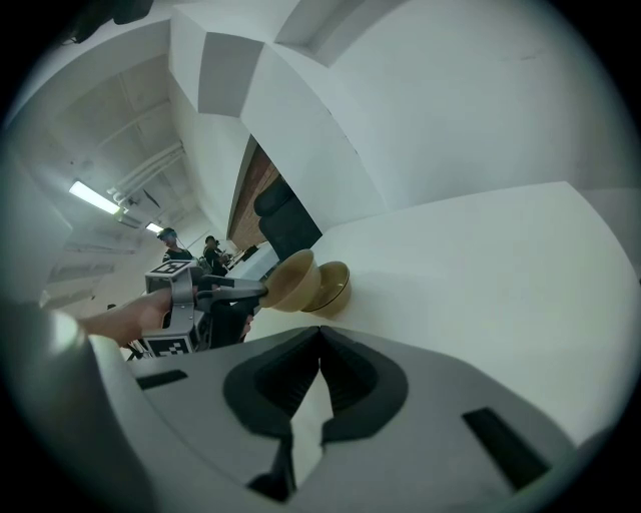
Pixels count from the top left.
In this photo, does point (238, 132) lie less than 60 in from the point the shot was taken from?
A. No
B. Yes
B
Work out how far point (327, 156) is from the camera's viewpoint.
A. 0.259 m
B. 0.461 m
B
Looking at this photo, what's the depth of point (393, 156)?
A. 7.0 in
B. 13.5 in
B
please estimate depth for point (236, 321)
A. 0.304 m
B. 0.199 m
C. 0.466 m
B
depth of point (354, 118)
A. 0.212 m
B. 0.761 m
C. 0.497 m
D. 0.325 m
D
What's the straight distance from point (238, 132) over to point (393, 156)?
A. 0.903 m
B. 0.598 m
A
